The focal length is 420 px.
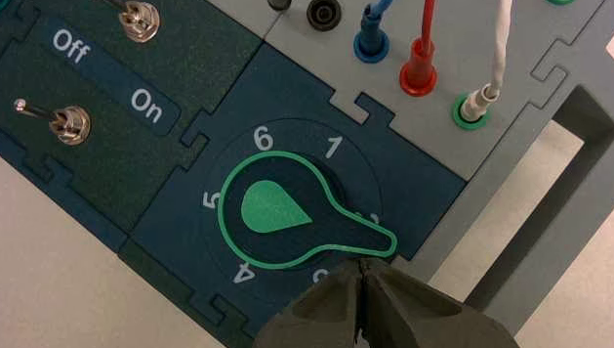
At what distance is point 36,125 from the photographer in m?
0.189

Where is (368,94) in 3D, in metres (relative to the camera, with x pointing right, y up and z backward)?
(0.024, 0.031, -0.161)

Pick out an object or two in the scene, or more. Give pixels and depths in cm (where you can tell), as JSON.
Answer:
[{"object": "knob", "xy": [288, 210], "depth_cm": 13.9}, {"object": "wires", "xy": [426, 23]}]

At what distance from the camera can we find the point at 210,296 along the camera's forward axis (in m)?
0.167

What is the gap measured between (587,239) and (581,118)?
0.049 meters

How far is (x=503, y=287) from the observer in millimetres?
146

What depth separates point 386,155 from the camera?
15.8cm

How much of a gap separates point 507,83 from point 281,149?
0.290 ft

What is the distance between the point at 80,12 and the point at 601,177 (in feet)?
0.723

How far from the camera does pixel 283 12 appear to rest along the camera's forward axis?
0.559ft

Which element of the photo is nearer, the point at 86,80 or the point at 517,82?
the point at 517,82

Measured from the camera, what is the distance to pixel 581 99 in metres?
0.152

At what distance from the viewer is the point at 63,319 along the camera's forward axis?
28.0 cm

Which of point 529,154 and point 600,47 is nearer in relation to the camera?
point 600,47

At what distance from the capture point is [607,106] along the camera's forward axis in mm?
144

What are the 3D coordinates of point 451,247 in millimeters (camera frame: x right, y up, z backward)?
(54, -28, -151)

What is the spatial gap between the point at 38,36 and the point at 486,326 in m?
0.211

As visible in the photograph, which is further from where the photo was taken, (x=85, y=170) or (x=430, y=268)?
(x=85, y=170)
